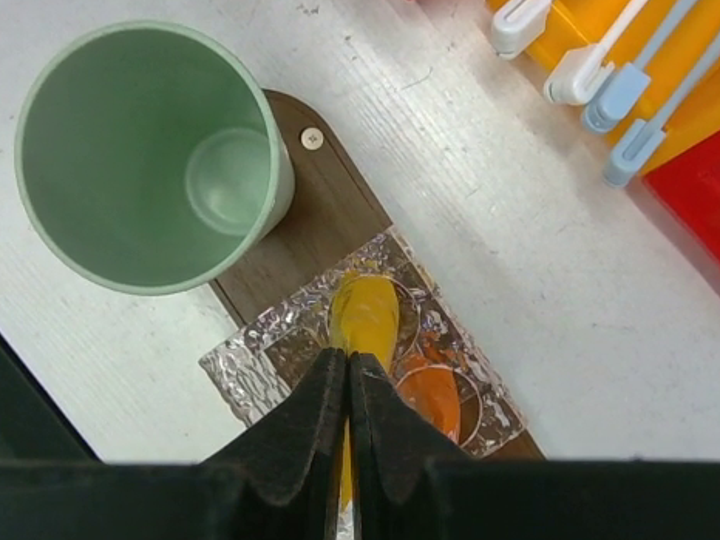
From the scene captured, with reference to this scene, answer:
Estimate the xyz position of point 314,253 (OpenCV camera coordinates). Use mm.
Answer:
(-24, -8, 325)

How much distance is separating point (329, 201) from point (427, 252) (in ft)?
0.214

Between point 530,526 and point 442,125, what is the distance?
325 mm

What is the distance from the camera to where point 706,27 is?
30.8 cm

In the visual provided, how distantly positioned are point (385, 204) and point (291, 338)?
0.416 ft

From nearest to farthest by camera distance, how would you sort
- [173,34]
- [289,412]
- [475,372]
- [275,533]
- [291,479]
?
[275,533] < [291,479] < [289,412] < [173,34] < [475,372]

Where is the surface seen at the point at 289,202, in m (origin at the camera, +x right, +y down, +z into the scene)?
(-0.034, -0.033, 0.298)

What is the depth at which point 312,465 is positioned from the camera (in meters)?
0.079

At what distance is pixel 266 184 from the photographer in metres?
0.328

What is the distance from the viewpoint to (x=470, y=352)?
24.8 centimetres

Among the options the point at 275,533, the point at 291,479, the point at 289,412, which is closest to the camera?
the point at 275,533

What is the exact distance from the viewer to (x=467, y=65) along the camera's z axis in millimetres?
336

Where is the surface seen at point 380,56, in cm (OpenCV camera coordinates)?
(1.1, -11.8, 33.9)

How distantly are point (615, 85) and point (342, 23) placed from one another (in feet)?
0.494

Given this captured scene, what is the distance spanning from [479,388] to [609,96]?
0.140 meters

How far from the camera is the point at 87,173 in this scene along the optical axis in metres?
0.227

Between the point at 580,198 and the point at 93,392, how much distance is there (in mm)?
310

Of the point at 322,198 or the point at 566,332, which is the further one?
the point at 566,332

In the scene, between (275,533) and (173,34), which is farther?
(173,34)

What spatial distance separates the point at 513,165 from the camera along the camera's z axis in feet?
1.116

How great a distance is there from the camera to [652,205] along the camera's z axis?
0.338 meters

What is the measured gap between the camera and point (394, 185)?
0.345 meters

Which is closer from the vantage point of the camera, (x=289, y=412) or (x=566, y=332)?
(x=289, y=412)
